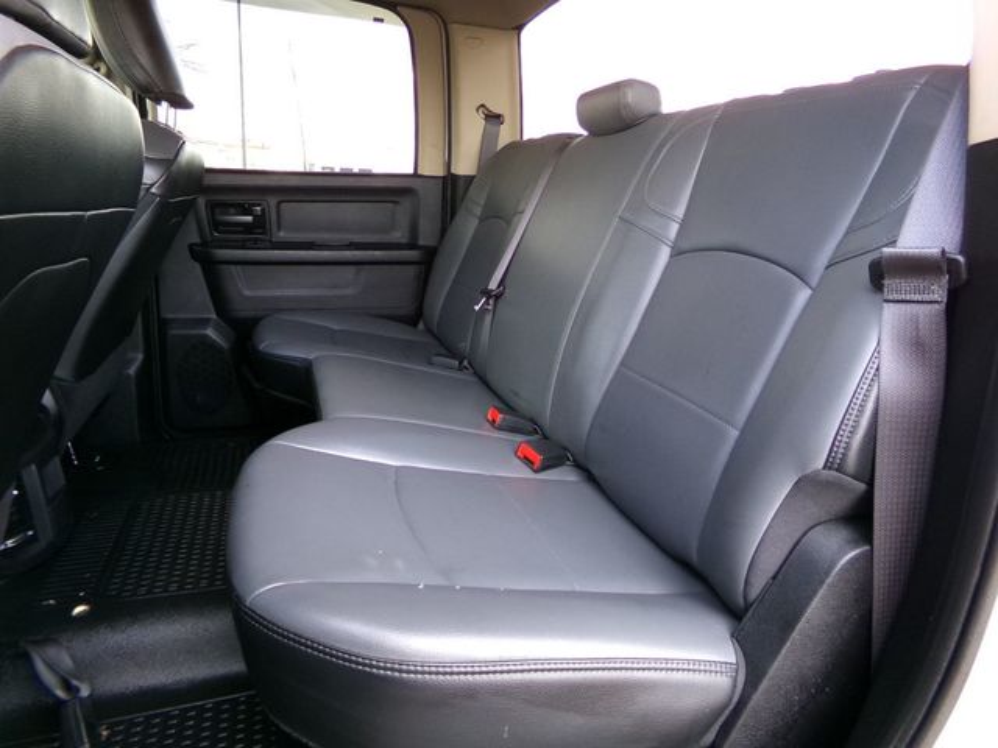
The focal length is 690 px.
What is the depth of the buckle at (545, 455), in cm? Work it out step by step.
Edge pixels: (515, 455), (569, 456)
True size ≈ 7.5 cm
Apparent size = √((569 - 515)² + (456 - 455)²) = 54 px
Depth = focal length × true size / apparent size = 690 × 7.5 / 54 = 95.8 cm
